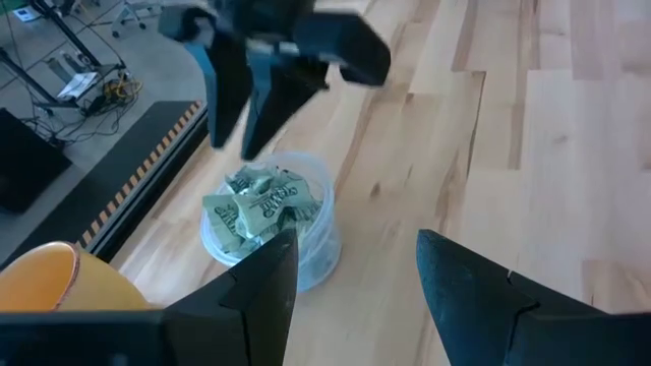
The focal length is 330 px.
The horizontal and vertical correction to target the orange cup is 235 millimeters left and 110 millimeters down.
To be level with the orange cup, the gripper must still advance 129 millimeters.
